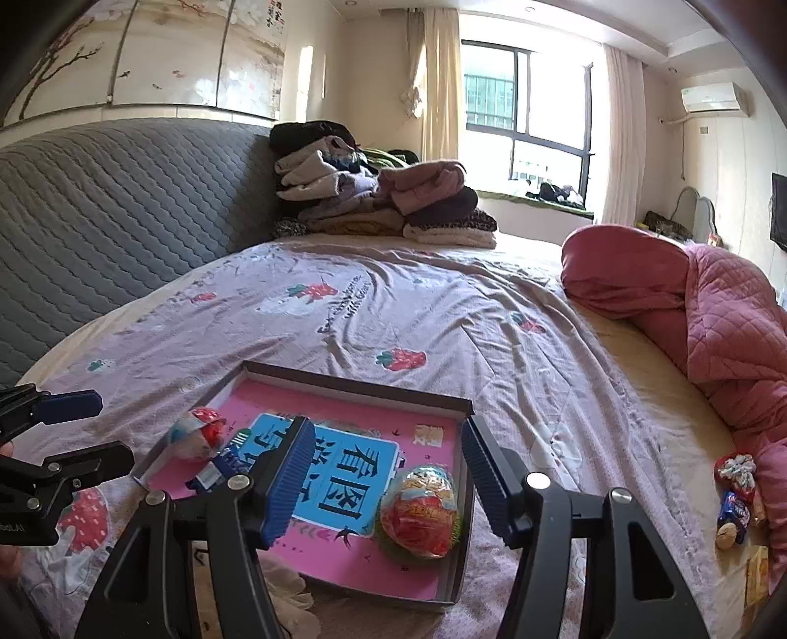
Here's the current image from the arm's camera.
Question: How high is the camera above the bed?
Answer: 9.8 inches.

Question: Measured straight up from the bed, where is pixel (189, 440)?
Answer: 1.6 inches.

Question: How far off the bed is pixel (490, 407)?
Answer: 0.0 inches.

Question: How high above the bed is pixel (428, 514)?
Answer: 2.5 inches.

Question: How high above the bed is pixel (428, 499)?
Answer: 2.6 inches.

